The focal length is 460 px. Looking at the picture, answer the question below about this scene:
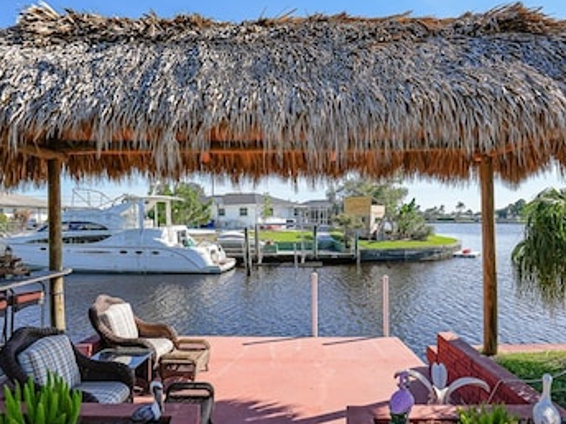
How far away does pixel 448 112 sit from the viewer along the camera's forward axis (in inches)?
149

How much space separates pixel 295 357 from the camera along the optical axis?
615 cm

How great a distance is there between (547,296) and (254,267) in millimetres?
19583

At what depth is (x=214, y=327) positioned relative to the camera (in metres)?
12.7

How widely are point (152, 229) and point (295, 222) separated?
102 feet

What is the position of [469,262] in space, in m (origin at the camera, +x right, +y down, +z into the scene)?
(11.06, 3.00, 26.94)

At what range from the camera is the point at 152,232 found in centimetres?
2195

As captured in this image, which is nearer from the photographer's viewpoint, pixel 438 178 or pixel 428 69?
pixel 428 69

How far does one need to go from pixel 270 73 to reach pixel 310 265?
21.7 meters

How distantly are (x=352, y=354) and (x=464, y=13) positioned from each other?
4384 millimetres

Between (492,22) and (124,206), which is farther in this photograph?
(124,206)

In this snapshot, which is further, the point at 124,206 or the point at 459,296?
the point at 124,206

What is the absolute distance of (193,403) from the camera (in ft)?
12.2

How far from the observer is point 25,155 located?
18.1 ft

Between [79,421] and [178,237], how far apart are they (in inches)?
805

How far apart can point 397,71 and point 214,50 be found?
5.83ft

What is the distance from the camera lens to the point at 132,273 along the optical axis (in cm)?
2240

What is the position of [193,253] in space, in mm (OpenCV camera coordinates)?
(-4281, 2018, 21692)

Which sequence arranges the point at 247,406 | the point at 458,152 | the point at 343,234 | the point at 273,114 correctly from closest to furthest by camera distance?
the point at 273,114, the point at 247,406, the point at 458,152, the point at 343,234

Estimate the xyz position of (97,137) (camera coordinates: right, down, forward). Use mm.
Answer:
(-1543, -620, 3825)

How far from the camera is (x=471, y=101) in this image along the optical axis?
12.6 ft

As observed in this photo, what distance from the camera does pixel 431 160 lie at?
611cm

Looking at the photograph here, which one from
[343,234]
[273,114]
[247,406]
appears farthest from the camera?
[343,234]
